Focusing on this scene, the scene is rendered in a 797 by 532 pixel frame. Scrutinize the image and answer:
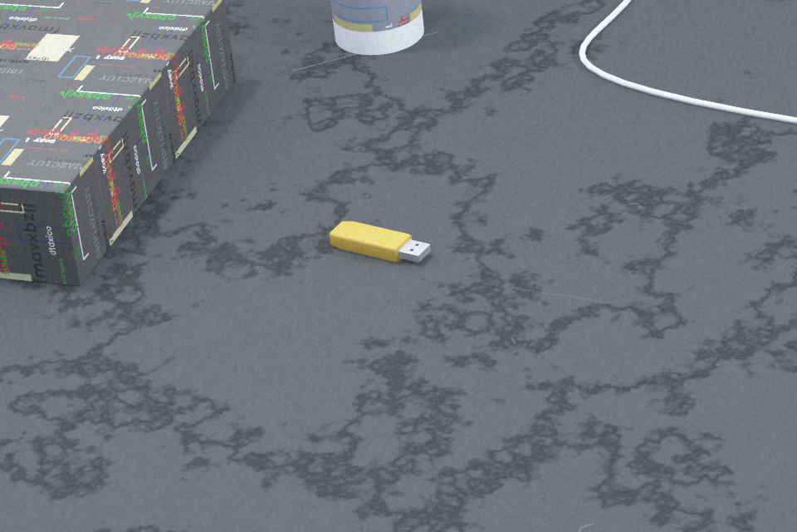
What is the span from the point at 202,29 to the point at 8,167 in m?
0.175

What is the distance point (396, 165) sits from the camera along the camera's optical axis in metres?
1.499

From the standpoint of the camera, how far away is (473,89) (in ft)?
5.130

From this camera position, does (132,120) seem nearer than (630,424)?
No

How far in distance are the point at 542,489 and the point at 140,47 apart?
0.413m

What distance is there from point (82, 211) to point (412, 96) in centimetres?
23.3

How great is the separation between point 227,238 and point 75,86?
0.124 metres

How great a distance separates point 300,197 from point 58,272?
140 mm

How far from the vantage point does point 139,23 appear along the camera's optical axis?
154.7 cm

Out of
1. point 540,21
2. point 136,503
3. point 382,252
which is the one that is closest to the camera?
point 136,503

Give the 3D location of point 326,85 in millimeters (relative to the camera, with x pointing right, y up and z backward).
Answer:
(-41, 103, -1585)

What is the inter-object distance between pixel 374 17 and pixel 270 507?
43.4cm

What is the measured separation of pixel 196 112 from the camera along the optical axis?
1548 millimetres

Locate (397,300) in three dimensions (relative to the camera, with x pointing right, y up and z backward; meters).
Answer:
(-0.001, -0.017, -1.383)

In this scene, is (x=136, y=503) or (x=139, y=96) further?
(x=139, y=96)

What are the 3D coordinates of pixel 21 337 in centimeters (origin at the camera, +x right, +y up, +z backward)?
(-18.8, -3.6, -138.8)

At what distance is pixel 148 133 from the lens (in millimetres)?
1488

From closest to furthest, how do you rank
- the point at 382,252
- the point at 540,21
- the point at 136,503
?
1. the point at 136,503
2. the point at 382,252
3. the point at 540,21

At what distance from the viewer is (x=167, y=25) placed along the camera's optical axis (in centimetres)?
154.2

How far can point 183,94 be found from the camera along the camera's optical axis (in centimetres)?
152.9

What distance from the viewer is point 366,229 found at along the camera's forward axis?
1427mm

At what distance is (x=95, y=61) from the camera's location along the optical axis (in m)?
1.513

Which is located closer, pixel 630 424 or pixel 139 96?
pixel 630 424
